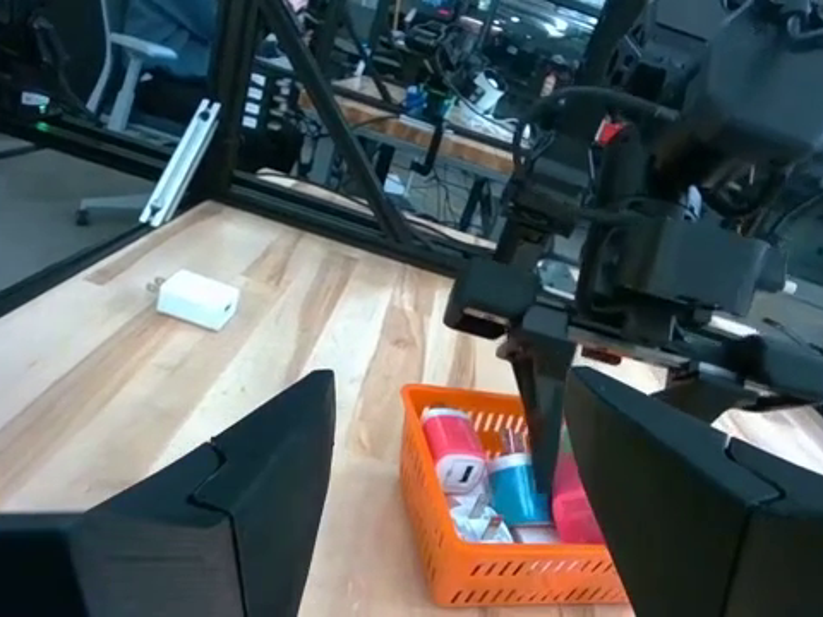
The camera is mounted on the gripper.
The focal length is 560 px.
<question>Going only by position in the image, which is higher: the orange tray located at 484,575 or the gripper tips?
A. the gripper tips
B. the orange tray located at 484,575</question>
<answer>A. the gripper tips</answer>
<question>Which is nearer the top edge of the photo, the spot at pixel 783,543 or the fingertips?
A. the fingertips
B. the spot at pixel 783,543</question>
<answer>A. the fingertips</answer>
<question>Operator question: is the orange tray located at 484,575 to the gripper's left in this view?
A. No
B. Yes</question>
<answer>A. No</answer>
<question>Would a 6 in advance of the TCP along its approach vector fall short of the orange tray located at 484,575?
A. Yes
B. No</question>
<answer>B. No</answer>
